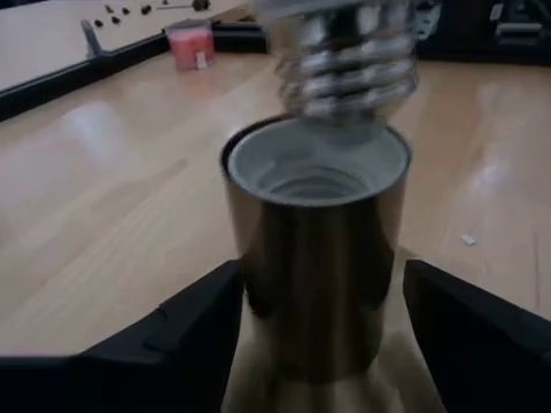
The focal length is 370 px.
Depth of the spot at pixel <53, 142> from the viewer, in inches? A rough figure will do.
11 inches

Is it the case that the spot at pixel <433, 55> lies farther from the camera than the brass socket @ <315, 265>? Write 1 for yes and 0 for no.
1

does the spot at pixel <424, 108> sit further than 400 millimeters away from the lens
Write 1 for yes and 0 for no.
0

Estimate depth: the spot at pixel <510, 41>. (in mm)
334 millimeters

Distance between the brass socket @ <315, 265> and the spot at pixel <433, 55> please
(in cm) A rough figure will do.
36 centimeters

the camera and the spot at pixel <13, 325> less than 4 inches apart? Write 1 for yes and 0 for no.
0

